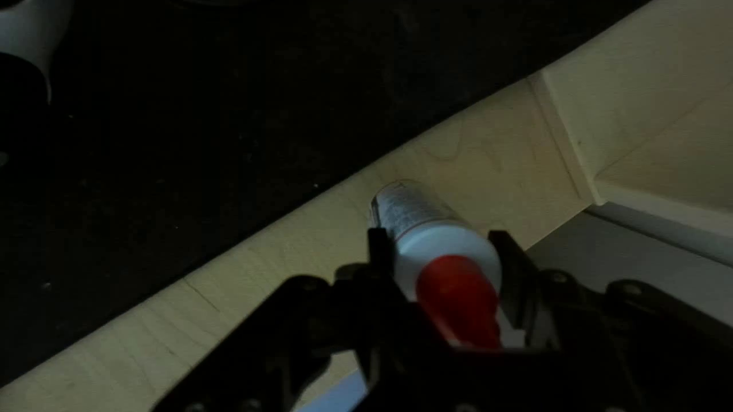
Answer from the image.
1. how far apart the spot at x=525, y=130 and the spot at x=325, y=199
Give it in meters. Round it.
Approx. 0.13 metres.
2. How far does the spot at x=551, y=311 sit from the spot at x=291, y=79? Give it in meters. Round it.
Approx. 0.17 metres.
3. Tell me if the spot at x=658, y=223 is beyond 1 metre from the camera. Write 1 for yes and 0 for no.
0
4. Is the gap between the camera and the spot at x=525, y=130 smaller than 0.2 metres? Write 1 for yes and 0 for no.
0
